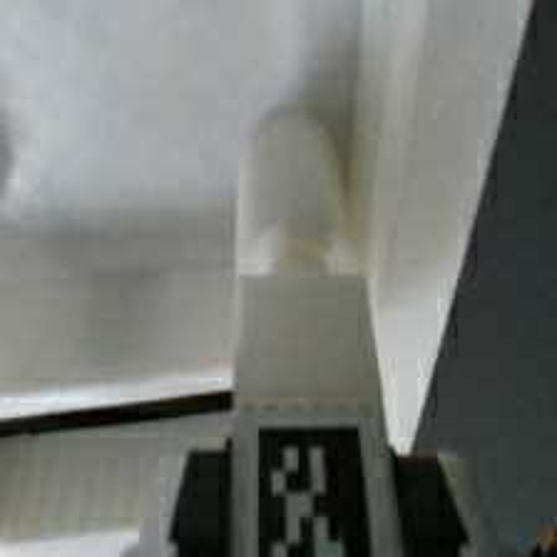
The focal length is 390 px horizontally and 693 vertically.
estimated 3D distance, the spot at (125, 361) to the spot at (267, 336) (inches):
2.8
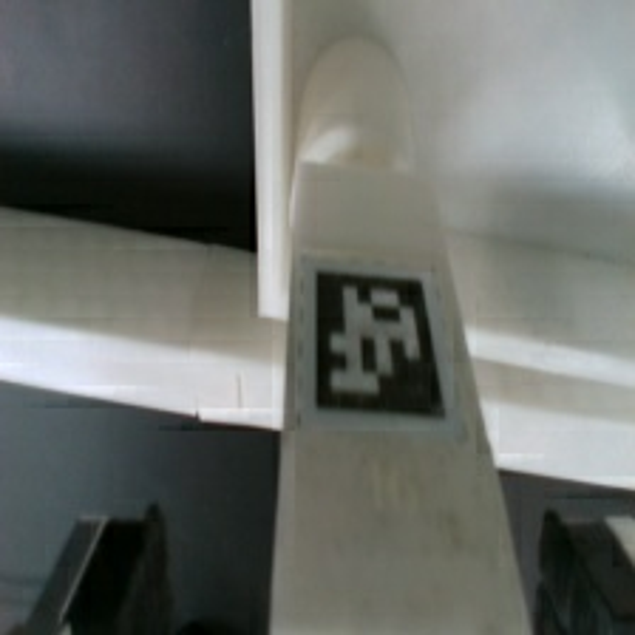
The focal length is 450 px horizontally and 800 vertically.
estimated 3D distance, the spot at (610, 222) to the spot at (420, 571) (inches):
5.0
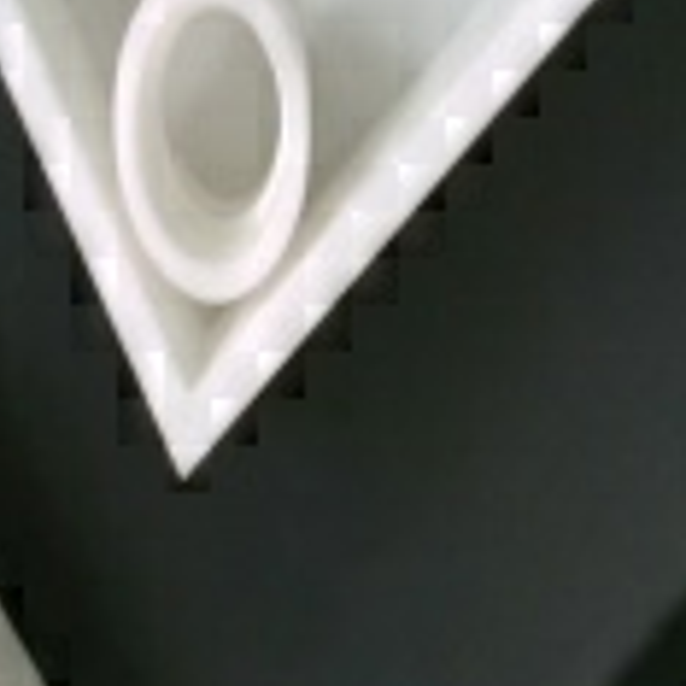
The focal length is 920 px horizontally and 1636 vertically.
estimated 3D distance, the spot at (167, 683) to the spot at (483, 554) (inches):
2.8
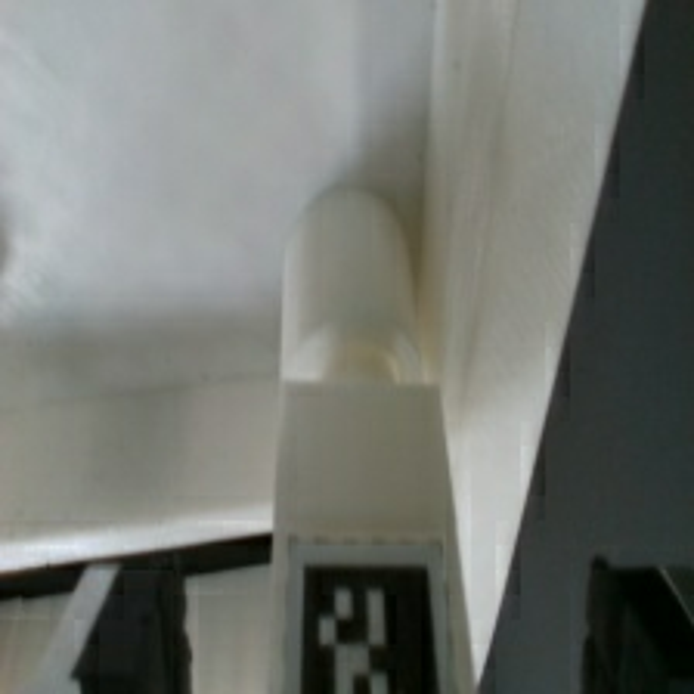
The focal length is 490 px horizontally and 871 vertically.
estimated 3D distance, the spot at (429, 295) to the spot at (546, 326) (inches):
1.0
